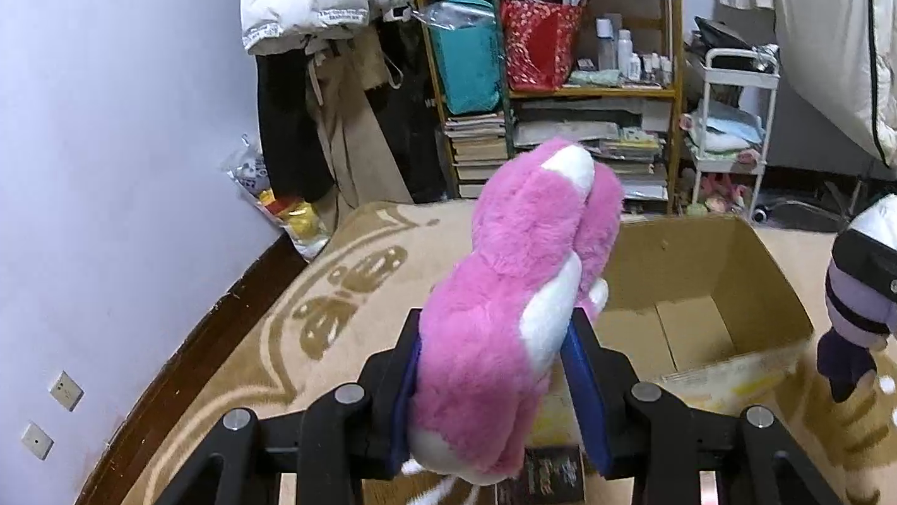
At which pixel can you see a cluttered shelf, and how far away, in cm?
(566, 73), 100 cm
distance camera the beige patterned rug at (351, 313)
No need to be exact.
Approx. 44 cm
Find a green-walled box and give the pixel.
No green-walled box in view
Where in the image do you see a white cart, and how far from the camera (in cm)?
(730, 129), 85 cm
Please report the distance between the lens and the pink plush bear. No need to be exact.
Approx. 10 cm
